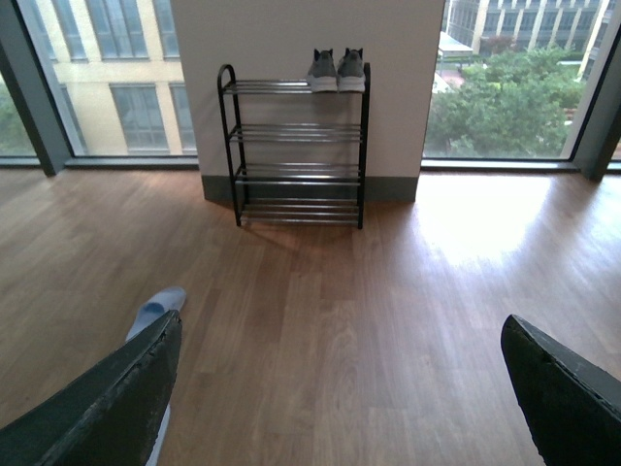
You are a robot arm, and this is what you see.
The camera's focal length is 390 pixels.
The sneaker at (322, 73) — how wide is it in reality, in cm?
8.3 centimetres.
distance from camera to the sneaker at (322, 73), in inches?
47.7 inches.
